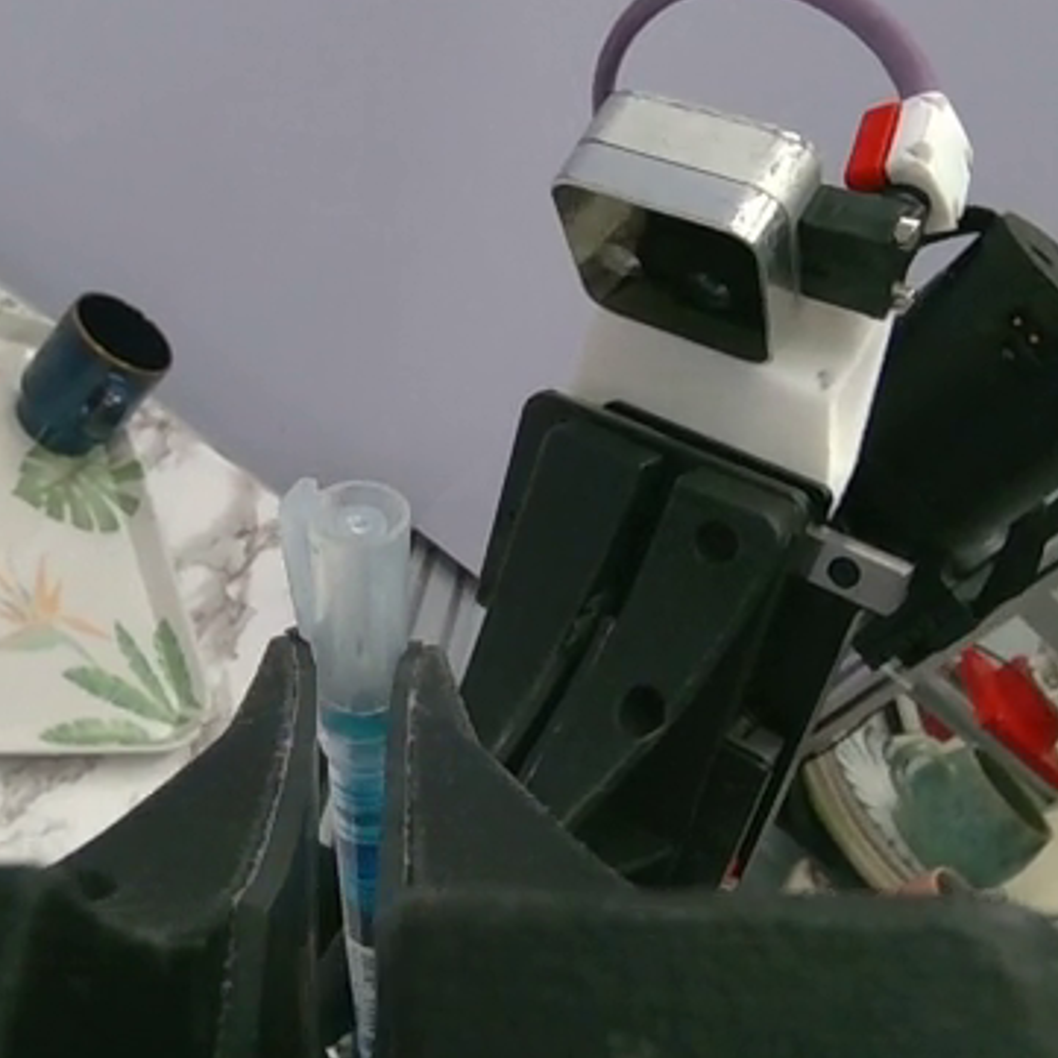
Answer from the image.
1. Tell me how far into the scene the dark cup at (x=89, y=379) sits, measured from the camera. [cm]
About 63.0 cm from the camera.
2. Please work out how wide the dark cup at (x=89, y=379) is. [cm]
Somewhere near 6.0 cm.
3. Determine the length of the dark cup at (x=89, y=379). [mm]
around 95 mm
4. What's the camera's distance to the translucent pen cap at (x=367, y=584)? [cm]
I'd estimate 13.0 cm.
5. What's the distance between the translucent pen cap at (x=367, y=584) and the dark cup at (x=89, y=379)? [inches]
21.1 in or so.
